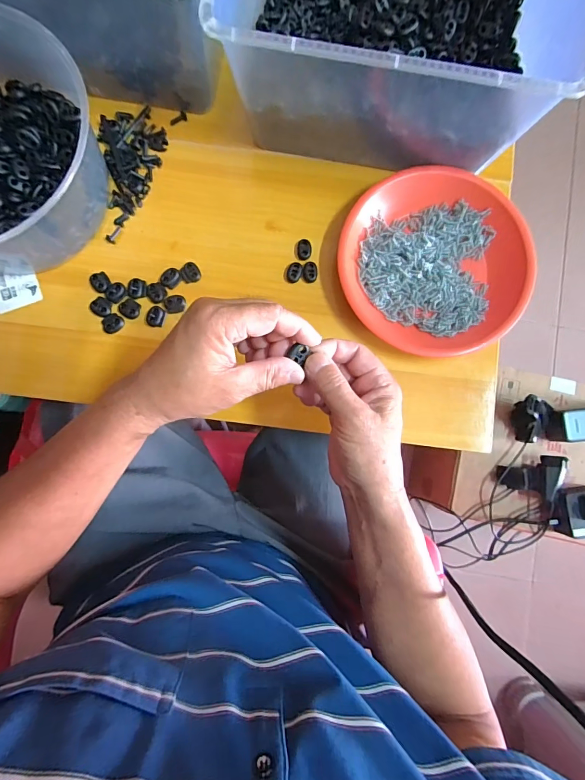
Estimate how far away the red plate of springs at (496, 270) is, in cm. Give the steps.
Edges: (336, 261), (537, 261)
Real size ≈ 20.8 cm
Size in the image = 537 - 336 = 201 px
Focal length ≈ 380 px
Distance = focal length × real size / size in the image = 380 × 20.8 / 201 = 39.3 cm
